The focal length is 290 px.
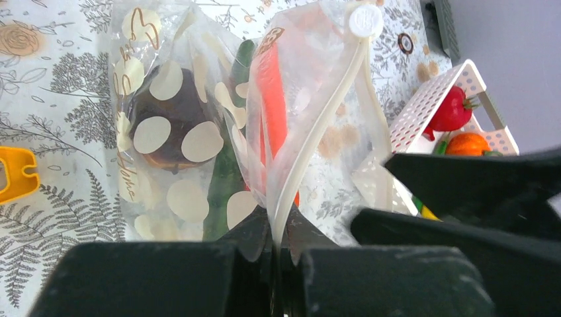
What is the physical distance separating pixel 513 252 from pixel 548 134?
1.979ft

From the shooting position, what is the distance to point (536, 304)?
0.09 m

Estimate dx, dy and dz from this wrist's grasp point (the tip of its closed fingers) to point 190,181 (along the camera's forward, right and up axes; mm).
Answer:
(99, -78, 1)

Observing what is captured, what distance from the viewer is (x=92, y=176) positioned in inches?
9.86

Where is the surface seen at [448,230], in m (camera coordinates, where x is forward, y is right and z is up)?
(0.095, 0.056, -0.023)

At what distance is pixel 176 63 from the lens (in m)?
0.28

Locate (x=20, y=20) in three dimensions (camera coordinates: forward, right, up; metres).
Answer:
(0.237, -0.219, 0.119)

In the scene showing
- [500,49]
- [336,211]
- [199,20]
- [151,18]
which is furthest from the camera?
[500,49]

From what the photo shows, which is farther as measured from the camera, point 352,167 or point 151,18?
point 352,167

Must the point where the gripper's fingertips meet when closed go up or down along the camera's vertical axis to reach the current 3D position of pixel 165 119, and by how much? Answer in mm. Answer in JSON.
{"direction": "up", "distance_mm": 57}

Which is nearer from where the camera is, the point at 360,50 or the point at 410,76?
the point at 360,50

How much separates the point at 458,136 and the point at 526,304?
496 millimetres

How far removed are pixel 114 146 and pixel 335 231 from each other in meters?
0.28

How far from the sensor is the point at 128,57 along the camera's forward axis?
26.4 centimetres

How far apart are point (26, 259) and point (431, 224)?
28.7 cm

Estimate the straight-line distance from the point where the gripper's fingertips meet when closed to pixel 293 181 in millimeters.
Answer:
41

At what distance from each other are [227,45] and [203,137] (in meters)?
0.13

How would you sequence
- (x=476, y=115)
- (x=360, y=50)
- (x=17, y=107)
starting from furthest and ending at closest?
(x=476, y=115) → (x=17, y=107) → (x=360, y=50)

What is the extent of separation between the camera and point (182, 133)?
25.3 cm

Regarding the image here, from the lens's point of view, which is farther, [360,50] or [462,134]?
[462,134]

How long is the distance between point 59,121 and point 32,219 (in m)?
0.08

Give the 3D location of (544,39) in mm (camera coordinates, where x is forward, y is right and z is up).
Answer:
(502, 468, 217)

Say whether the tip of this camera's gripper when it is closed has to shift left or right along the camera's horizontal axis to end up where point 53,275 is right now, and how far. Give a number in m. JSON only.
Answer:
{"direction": "left", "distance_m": 0.024}

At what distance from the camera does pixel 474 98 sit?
1.518 ft

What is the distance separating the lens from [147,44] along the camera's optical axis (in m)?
0.28

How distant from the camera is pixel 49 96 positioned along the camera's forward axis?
0.24m

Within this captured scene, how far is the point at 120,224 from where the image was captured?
25.7 cm
